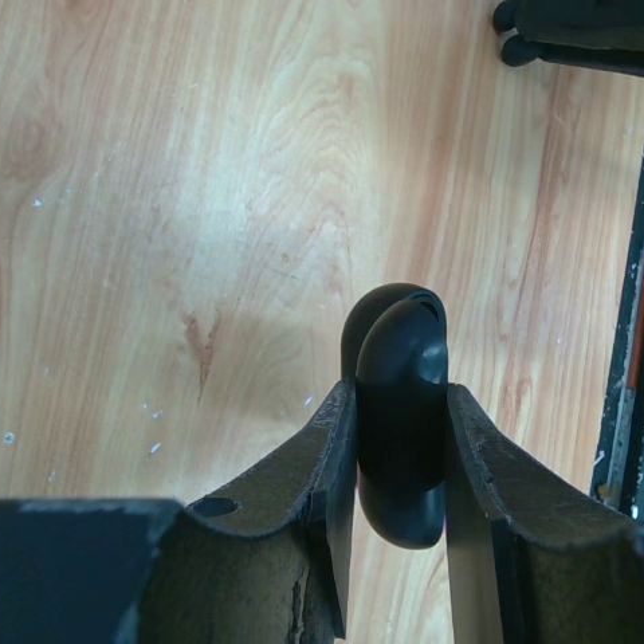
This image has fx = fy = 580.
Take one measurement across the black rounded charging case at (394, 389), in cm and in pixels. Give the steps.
True size: about 6.5 cm
Edges: (394, 285), (394, 542)
Size in the image = 542 - 285 = 257 px
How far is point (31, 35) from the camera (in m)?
0.167
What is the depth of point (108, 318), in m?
0.180
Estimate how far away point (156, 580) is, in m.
0.034
